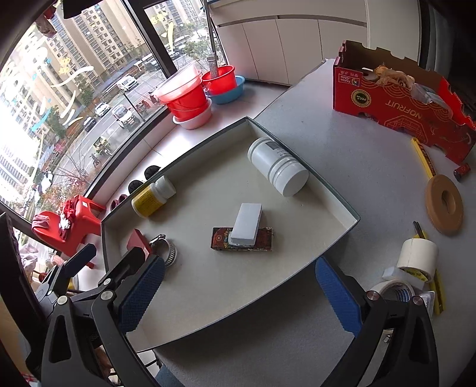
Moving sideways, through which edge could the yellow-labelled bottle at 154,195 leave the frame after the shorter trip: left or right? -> left
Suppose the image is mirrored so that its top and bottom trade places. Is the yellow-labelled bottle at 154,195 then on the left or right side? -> left
